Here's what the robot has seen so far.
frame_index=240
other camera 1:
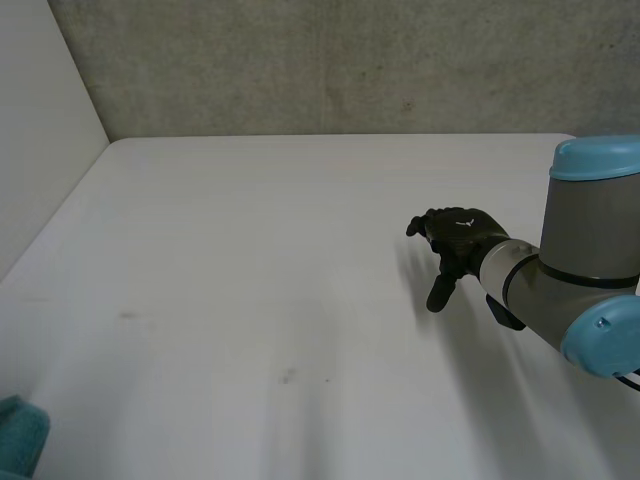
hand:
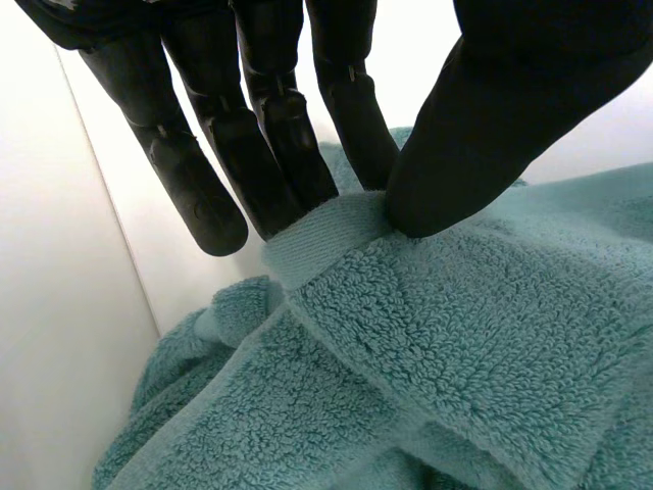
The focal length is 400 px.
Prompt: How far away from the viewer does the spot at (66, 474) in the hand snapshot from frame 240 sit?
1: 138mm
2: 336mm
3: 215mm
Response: 3

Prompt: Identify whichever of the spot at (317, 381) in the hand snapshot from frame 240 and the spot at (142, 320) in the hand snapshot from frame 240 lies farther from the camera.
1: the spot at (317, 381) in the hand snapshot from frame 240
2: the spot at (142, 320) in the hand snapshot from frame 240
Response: 2

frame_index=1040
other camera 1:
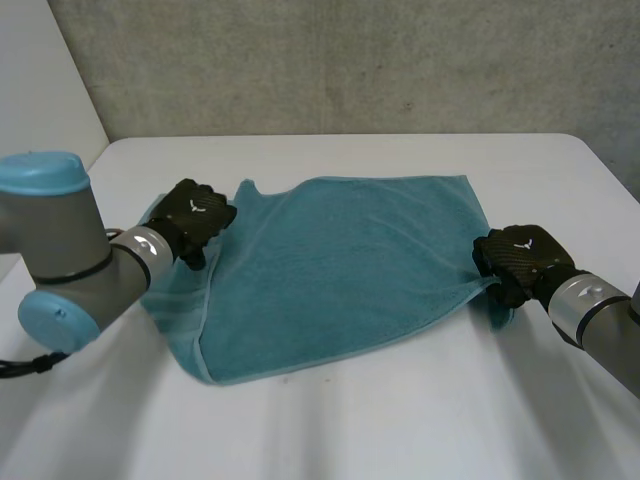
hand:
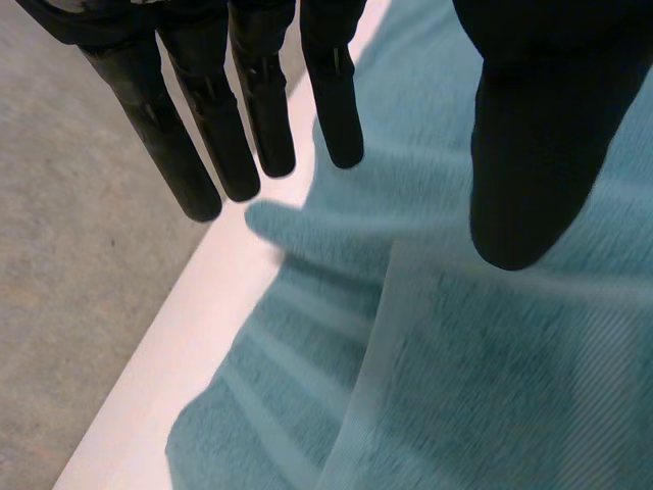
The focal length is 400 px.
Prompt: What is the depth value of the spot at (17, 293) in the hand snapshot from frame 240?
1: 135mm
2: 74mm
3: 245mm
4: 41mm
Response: 3

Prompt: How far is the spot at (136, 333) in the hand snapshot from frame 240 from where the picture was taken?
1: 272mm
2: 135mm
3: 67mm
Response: 1

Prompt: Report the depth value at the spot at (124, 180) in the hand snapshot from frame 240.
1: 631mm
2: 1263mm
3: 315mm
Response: 3

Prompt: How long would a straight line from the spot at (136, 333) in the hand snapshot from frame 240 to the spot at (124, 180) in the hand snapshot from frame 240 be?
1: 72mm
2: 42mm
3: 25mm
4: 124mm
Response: 4

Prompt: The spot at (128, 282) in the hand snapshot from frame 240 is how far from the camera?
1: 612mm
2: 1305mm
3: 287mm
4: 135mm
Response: 3

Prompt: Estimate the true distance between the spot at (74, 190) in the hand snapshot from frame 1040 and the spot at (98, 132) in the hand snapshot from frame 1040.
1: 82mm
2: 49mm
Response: 1

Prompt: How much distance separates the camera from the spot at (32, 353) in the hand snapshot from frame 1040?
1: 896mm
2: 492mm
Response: 2

